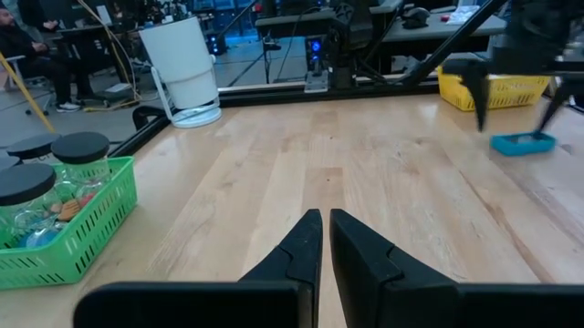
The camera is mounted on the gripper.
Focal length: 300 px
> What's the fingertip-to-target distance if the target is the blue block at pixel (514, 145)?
37.3 cm
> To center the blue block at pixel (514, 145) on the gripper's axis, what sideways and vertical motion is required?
26.5 cm to the right and 4.4 cm down
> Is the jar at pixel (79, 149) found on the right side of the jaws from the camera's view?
no
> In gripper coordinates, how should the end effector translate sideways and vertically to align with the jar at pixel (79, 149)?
21.0 cm to the left and 2.2 cm down
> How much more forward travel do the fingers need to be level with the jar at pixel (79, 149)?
16.4 cm
